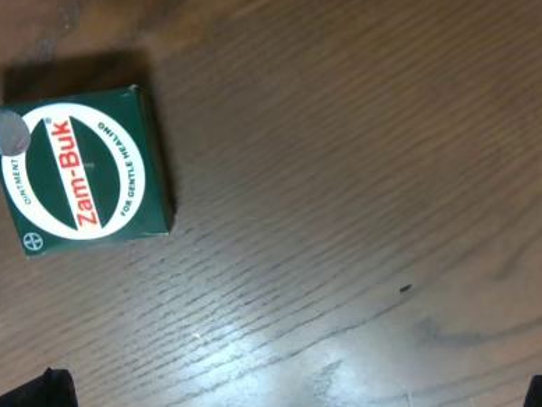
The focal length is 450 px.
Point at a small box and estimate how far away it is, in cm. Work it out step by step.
Position in the image: (74, 145)
Edges: (2, 182), (157, 157)
Size in pixels = sqrt((157 - 2)**2 + (182 - 157)**2) = 157 px
Physical size ~ 6.2 cm
Depth = focal length * physical size / size in pixels = 450 * 6.2 / 157 = 17.8 cm
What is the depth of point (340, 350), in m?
0.257
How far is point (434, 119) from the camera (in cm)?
21.9
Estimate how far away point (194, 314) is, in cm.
23.8
